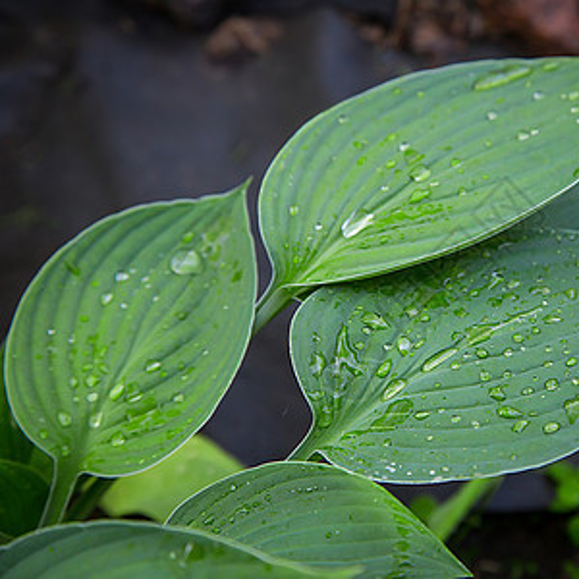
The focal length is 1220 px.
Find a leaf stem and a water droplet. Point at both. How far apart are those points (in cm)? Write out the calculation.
Leaf stem: pixel (58, 493), depth ≈ 42.3 cm
Water droplet: pixel (500, 78), depth ≈ 44.6 cm
Difference across the image ≈ 21.5 cm
Depth difference = 44.6 − 42.3 = 2.3 cm
Total distance = √(difference across the image² + depth difference²) = √(21.5² + 2.3²) = 21.6 cm
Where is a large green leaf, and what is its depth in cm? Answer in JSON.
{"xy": [493, 356], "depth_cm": 40.0}
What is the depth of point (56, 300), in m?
0.422
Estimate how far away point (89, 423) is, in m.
0.416
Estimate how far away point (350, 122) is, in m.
0.445
